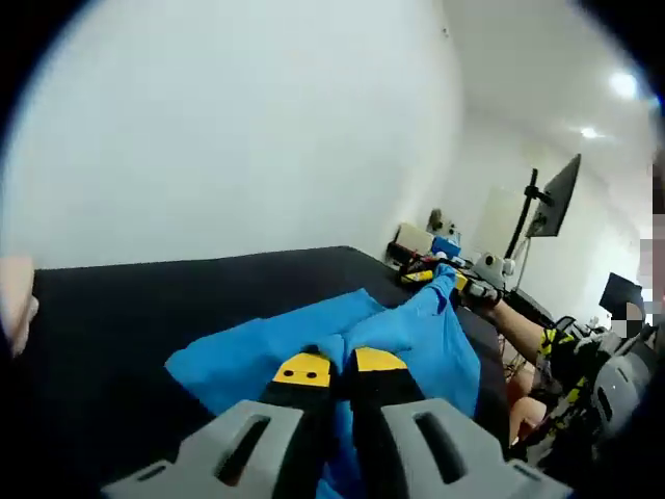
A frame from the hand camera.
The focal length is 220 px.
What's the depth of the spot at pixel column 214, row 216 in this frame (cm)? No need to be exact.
39
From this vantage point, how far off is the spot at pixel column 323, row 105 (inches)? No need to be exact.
18
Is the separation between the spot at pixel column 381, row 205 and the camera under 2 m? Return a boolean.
True
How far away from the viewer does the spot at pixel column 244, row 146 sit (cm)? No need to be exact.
37
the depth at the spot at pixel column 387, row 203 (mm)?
1061
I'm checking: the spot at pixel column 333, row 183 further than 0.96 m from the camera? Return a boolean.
False
